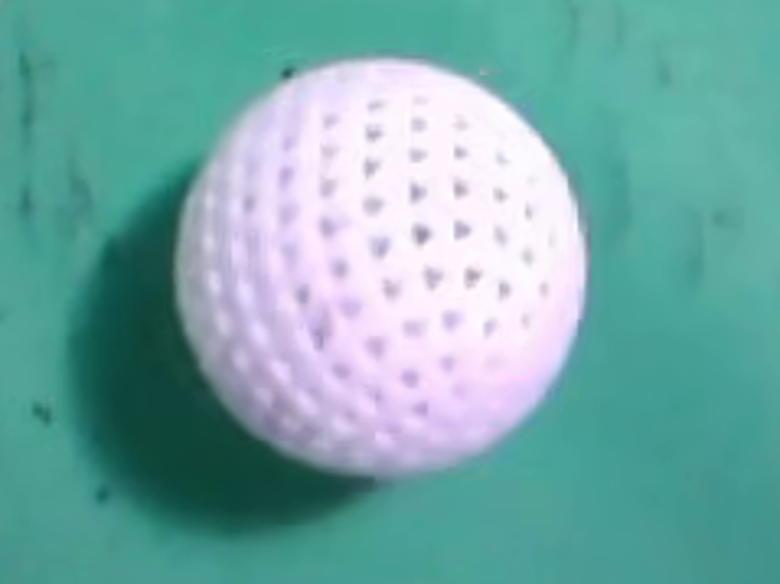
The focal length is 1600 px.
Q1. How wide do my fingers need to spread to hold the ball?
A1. approx. 39mm

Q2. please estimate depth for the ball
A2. approx. 143mm

